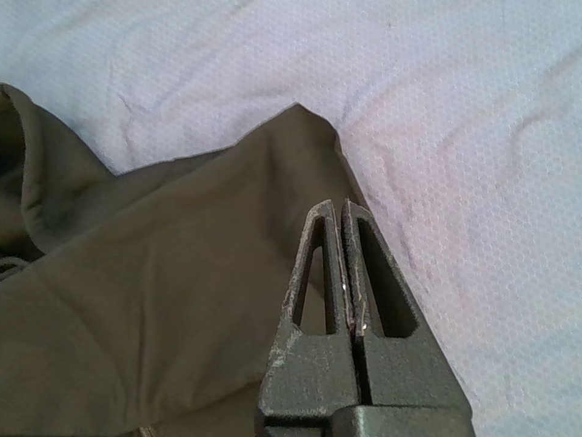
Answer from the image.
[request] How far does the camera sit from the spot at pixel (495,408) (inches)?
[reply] about 12.6 inches
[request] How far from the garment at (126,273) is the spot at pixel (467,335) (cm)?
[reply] about 30.0 centimeters
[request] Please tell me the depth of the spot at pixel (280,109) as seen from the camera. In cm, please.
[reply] about 40.0 centimeters
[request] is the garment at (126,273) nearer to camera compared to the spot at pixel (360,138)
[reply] yep
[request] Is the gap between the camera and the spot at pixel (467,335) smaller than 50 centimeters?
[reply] yep
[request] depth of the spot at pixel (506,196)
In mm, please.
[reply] about 352 millimeters
